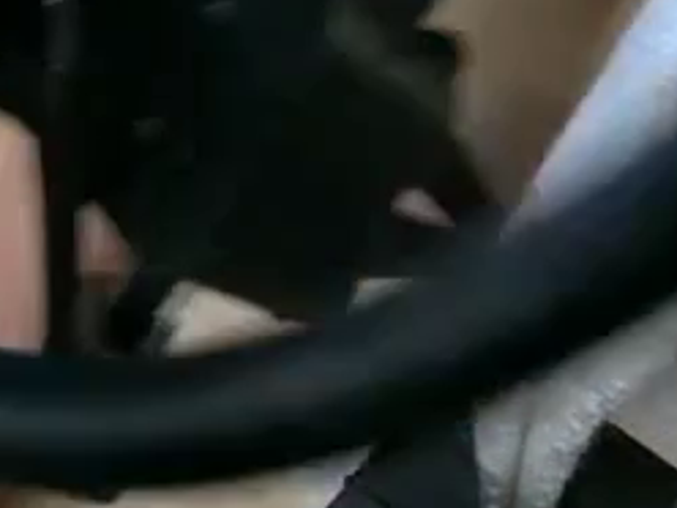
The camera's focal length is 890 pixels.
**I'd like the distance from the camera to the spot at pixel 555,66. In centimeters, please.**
24.0 cm

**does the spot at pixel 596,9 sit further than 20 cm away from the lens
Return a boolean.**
true

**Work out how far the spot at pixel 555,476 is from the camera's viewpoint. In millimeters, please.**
77 mm

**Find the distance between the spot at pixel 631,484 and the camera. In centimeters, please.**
7.2 cm

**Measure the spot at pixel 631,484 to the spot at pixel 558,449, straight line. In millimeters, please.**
9 mm

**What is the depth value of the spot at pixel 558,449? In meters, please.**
0.080 m

